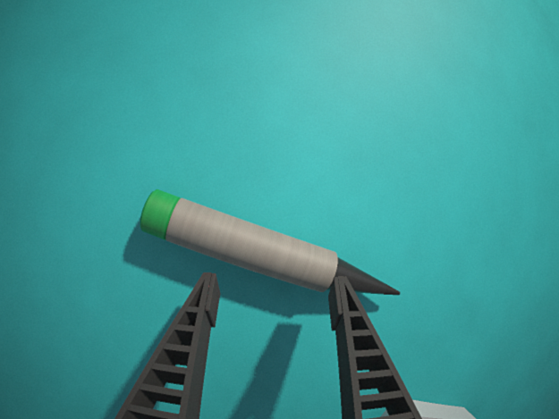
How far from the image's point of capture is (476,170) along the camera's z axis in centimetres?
14.1

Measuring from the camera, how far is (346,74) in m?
0.128

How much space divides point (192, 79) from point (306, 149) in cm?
6.0

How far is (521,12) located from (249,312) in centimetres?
29.9

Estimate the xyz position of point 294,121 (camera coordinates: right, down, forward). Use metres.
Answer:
(0.007, -0.039, 0.126)

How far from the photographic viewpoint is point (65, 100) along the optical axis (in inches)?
4.34

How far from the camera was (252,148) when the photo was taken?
12.4cm

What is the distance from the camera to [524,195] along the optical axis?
0.149 m

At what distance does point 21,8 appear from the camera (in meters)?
0.098

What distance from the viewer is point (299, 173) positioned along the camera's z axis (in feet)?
0.420

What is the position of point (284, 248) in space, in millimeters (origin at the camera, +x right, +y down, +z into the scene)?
(2, 15, 112)

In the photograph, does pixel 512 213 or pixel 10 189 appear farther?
pixel 512 213

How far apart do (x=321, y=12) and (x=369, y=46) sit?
30 millimetres

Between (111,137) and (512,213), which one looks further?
(512,213)

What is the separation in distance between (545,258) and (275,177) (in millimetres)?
213

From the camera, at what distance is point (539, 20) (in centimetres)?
14.6

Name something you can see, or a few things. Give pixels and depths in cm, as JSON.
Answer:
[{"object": "marker", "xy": [250, 246], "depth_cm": 10.9}]
